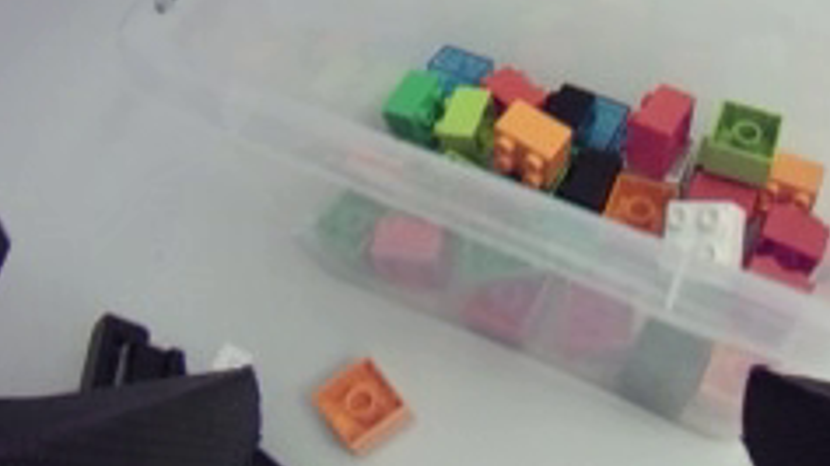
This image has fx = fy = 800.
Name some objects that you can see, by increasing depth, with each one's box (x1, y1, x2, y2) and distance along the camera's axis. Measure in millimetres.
1. red toy block: [368, 214, 452, 291], 305 mm
2. green toy block: [315, 189, 385, 266], 326 mm
3. orange toy block: [312, 357, 410, 455], 343 mm
4. red toy block: [753, 203, 830, 273], 349 mm
5. green toy block: [697, 102, 781, 186], 357 mm
6. red toy block: [623, 84, 693, 179], 362 mm
7. orange toy block: [490, 102, 574, 189], 364 mm
8. orange toy block: [767, 151, 826, 210], 364 mm
9. orange toy block: [602, 172, 676, 235], 380 mm
10. blue toy block: [578, 95, 630, 154], 398 mm
11. green toy block: [434, 84, 494, 161], 399 mm
12. green toy block: [382, 70, 445, 147], 408 mm

